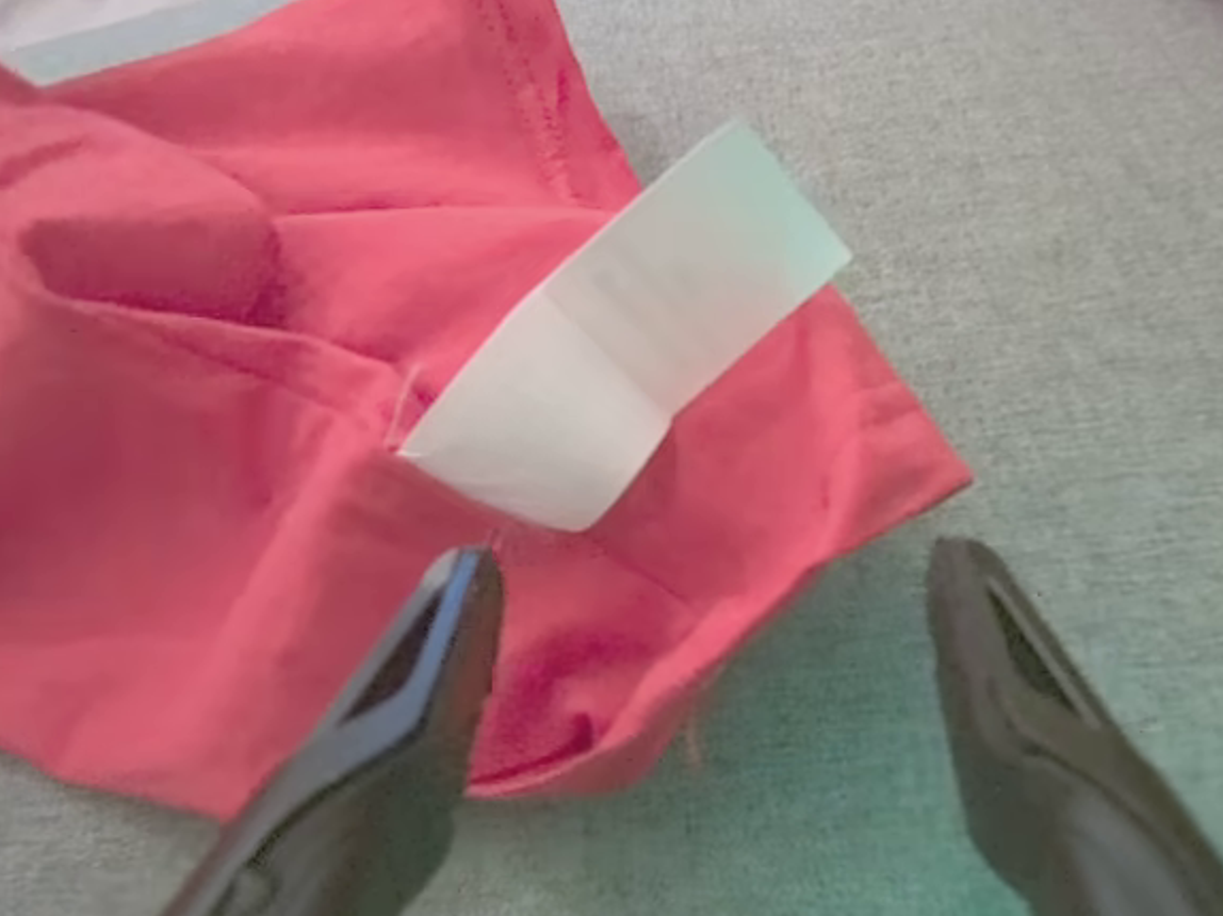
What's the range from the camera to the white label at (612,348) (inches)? Around 5.3 inches.
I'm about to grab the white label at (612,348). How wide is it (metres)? About 0.024 metres across.
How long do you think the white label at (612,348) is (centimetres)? Around 5.8 centimetres long.
